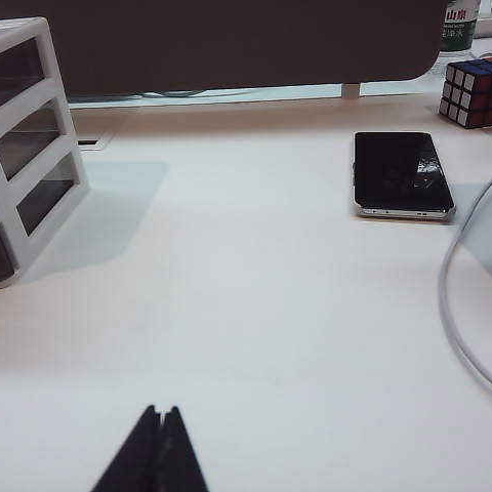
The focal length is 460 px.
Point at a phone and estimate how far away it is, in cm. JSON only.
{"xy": [402, 174], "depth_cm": 43.3}
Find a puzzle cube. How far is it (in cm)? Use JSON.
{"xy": [480, 90], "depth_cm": 50.5}
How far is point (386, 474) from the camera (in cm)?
21.6
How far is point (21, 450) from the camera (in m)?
0.241
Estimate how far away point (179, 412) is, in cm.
24.9
